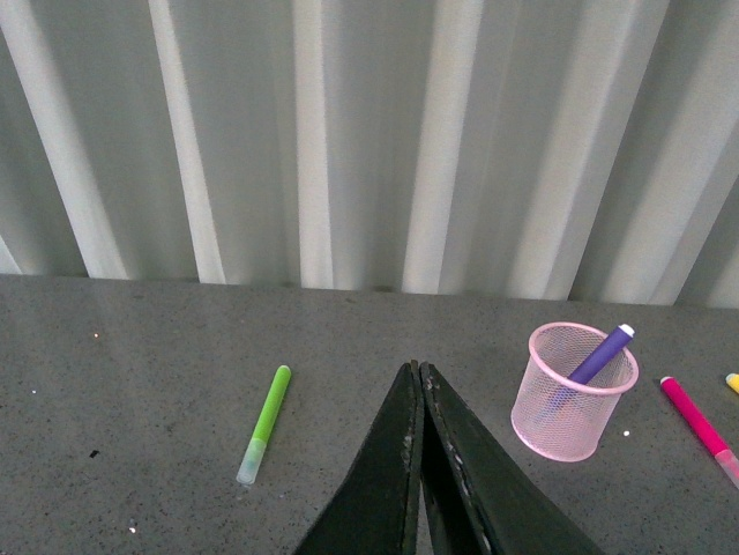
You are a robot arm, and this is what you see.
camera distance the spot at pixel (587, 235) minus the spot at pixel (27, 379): 148 millimeters
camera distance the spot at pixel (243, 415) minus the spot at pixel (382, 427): 369 millimeters
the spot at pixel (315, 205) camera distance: 583 millimeters
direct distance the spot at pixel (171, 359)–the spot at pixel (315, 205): 249 millimeters
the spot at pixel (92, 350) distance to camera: 516 millimeters
